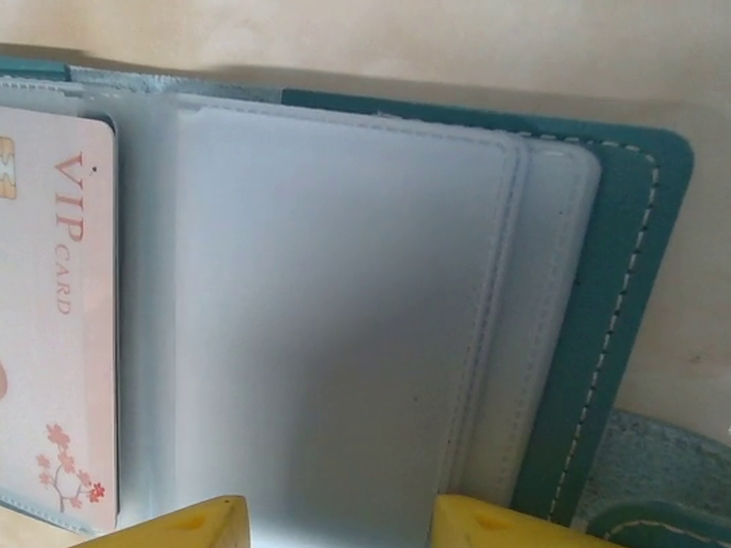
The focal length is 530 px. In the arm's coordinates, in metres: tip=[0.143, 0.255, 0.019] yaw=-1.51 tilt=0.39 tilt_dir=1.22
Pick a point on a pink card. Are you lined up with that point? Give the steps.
Pink card: at (23, 303)
Spot straight below the gripper: (355, 496)
Gap right in the image ≈ -0.071 m
Gap up in the image ≈ 0.033 m
Image right, in the arm's axes = (cos(yaw), sin(yaw)) = (cos(-1.51), sin(-1.51)) = (0.061, -0.998)
Image up, in the arm's axes = (-sin(yaw), cos(yaw)) = (0.998, 0.061)
Move = gap right × image right + gap up × image up = -0.071 × (0.061, -0.998) + 0.033 × (0.998, 0.061) = (0.029, 0.073) m
Target = tip + move = (0.143, 0.255) + (0.029, 0.073) = (0.172, 0.328) m
Distance to move = √(0.029² + 0.073²) = 0.079 m
Lined up (within 0.02 m)? 0.079 ≥ 0.02, so no
